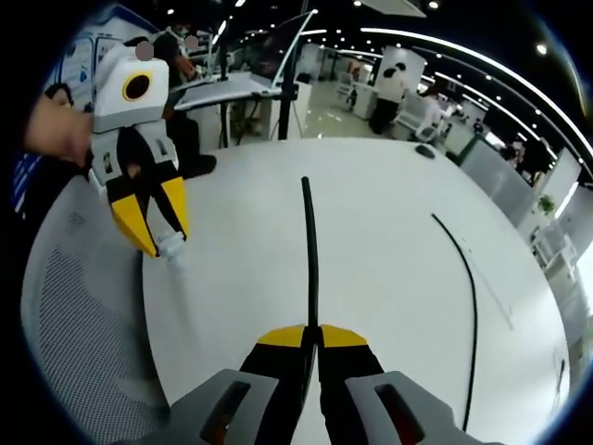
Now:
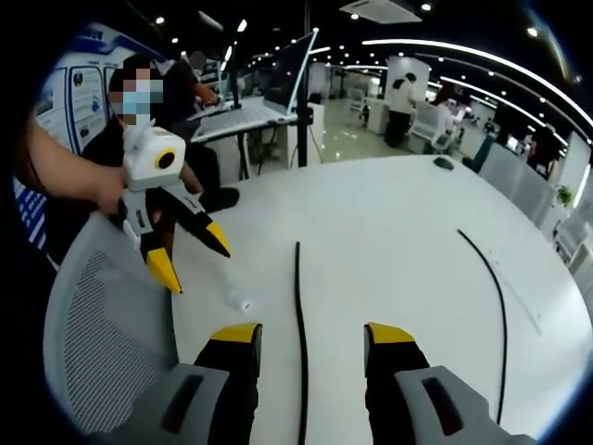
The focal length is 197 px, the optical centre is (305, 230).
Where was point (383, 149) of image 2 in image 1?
[366, 134]
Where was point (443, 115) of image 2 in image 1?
[432, 108]
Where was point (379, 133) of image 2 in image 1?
[364, 118]
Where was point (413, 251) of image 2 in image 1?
[385, 229]
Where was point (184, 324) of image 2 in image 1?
[155, 289]
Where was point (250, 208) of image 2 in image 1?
[226, 175]
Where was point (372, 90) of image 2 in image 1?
[363, 76]
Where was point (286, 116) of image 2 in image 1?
[271, 89]
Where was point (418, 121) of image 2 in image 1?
[405, 111]
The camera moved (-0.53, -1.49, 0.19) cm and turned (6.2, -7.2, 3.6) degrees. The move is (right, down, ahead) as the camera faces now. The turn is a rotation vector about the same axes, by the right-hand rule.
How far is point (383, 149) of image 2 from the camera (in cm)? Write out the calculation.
Same point in image 1: (366, 134)
Lens distortion: too large to triangulate
Depth by eye ≈ 293.9 cm
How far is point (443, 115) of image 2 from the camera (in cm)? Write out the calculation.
Same point in image 1: (432, 108)
Lens distortion: too large to triangulate
Depth by eye ≈ 182.1 cm
